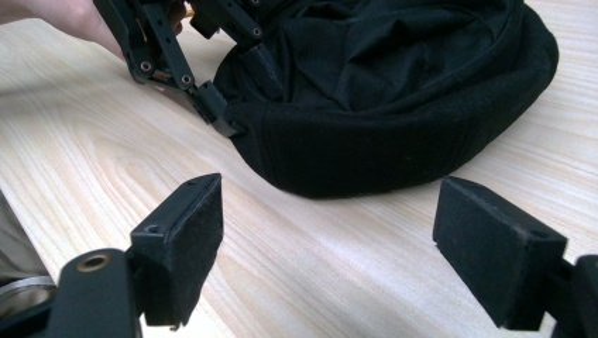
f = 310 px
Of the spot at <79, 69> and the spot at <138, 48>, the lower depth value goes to the spot at <138, 48>.
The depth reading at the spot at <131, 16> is 17.0 cm.
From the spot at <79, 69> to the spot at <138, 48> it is 22.2 cm.
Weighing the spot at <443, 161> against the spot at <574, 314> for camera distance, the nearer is the spot at <574, 314>.
